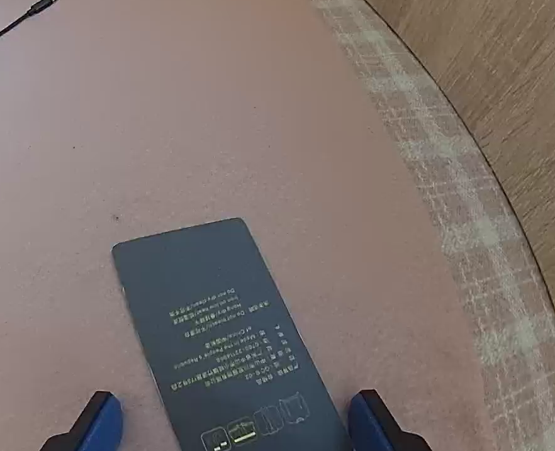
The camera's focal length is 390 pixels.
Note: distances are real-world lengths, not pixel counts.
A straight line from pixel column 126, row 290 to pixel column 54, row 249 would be 0.037 metres long.
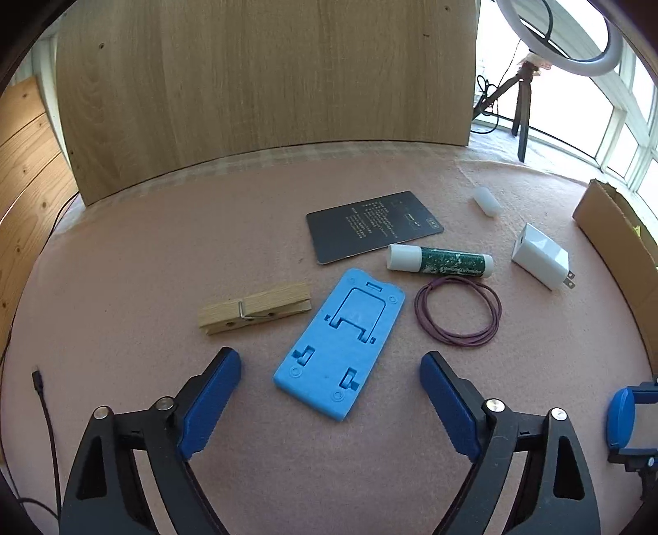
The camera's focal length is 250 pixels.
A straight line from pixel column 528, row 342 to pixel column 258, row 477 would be 0.178 metres long.
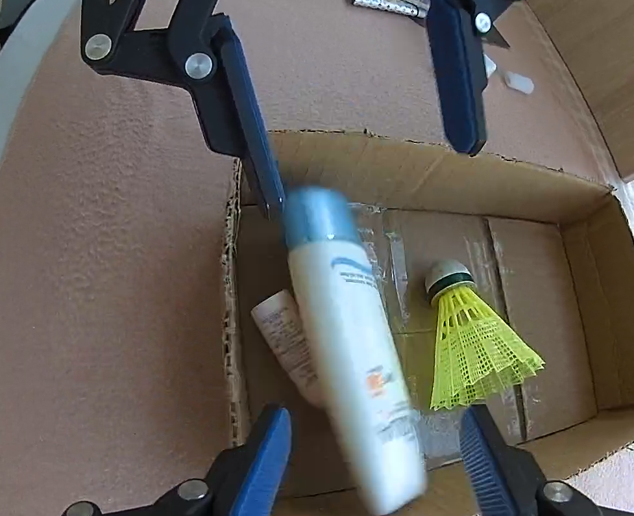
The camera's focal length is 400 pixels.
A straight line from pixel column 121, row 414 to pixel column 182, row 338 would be 0.059 metres long.
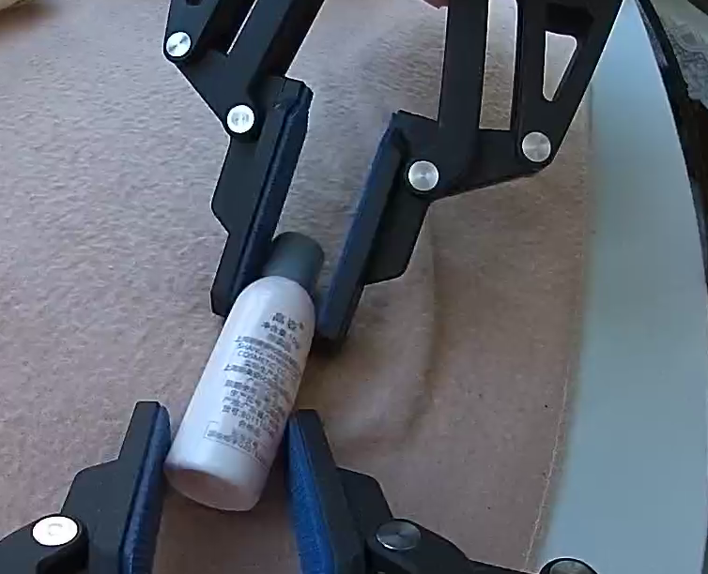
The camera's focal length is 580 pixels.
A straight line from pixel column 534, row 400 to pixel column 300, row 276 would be 0.082 metres long.
